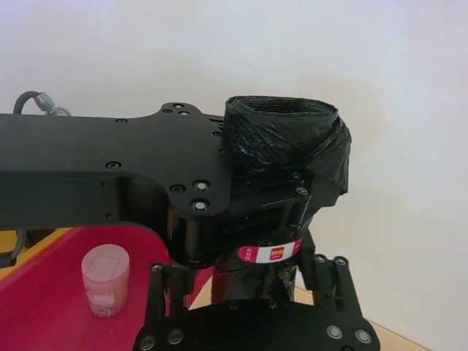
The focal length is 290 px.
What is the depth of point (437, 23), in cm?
18.7
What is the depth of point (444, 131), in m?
0.217
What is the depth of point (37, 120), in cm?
11.1
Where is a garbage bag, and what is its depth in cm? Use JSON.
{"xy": [270, 131], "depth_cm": 10.3}
